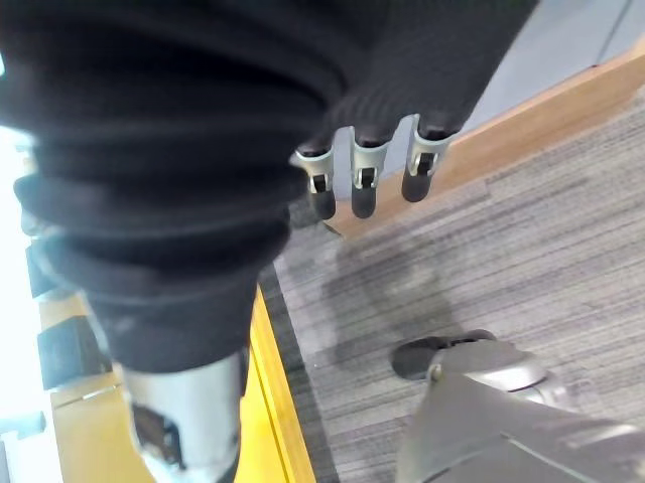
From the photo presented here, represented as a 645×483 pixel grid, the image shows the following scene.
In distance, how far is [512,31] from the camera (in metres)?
0.07

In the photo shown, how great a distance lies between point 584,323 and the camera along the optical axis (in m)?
0.51

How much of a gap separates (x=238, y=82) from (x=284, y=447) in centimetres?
46.8

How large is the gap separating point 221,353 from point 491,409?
0.540 feet

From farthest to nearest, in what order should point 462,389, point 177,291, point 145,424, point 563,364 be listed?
point 563,364 > point 462,389 > point 145,424 > point 177,291

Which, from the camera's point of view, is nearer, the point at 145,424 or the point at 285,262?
the point at 145,424

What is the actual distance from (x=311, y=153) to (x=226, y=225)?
10.4 cm

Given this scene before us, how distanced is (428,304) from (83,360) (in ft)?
1.88

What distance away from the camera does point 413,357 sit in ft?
1.79

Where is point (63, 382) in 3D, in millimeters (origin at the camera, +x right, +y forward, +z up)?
(-372, 487, -191)

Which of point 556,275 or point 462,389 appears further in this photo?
point 556,275

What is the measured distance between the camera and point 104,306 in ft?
0.20

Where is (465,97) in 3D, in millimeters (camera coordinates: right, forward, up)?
(44, 90, 45)

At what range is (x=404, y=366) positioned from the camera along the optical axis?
56.1 cm

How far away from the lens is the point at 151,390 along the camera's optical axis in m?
0.07

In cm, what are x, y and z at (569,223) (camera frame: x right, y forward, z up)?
(42.9, 52.2, 5.6)

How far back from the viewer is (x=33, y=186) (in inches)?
2.15

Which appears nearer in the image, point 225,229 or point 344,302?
point 225,229

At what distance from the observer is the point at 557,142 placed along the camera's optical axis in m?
0.53

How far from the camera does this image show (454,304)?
561 millimetres

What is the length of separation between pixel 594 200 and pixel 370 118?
2.001 ft

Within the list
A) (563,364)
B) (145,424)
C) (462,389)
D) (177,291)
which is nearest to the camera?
(177,291)
